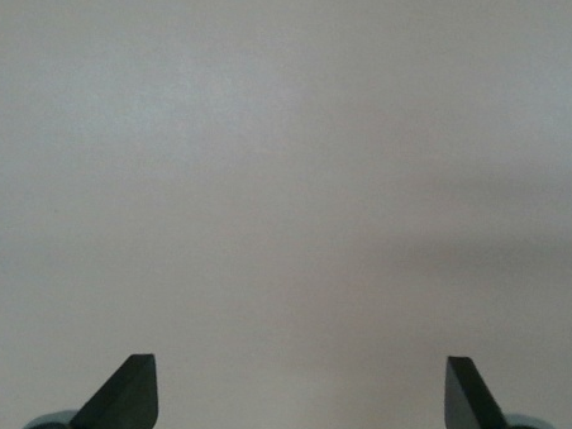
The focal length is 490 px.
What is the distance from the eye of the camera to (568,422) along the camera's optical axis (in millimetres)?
628

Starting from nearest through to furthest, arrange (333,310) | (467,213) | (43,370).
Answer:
(467,213)
(333,310)
(43,370)

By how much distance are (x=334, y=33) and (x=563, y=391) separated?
0.551 m

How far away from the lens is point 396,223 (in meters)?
0.610

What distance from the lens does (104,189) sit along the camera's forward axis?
0.647m

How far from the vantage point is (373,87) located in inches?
23.12

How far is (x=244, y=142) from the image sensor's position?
0.616 m

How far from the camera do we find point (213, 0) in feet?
1.946

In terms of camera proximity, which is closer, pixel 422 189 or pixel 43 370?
pixel 422 189

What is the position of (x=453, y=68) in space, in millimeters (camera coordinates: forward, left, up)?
(573, -203, 176)

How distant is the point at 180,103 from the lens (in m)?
0.618

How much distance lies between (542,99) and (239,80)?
1.216ft

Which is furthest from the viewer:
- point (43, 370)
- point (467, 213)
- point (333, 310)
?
point (43, 370)

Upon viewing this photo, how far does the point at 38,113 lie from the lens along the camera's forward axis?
25.21 inches

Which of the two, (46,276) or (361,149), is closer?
(361,149)

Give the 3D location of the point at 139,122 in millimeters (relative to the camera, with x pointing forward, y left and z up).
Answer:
(627, 181, 116)

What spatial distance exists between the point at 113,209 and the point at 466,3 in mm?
507

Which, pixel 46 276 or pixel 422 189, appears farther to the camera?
pixel 46 276

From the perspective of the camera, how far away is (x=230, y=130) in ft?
2.021

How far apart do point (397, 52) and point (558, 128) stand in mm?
219

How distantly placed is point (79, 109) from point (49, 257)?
0.647ft

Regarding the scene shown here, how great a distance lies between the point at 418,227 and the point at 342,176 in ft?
0.378

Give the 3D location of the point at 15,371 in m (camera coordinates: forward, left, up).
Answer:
(0.702, 0.363, -0.212)
